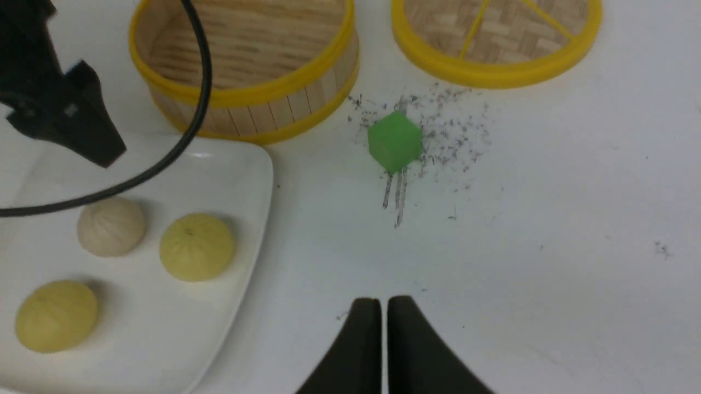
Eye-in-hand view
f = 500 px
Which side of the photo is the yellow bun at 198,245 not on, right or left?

right

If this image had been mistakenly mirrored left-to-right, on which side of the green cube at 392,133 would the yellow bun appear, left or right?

right

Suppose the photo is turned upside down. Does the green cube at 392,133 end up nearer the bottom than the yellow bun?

yes

